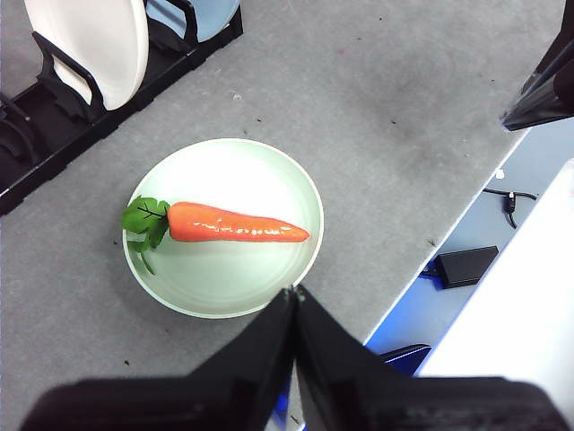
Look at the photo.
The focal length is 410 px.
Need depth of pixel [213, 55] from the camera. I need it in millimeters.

About 538 millimeters.

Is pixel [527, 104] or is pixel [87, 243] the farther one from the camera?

Pixel [87, 243].

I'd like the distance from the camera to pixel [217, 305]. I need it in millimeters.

About 391 millimeters.

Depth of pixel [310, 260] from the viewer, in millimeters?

About 396 millimeters.

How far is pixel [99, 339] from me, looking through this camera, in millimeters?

About 382 millimeters.

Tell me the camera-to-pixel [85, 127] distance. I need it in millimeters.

About 470 millimeters.

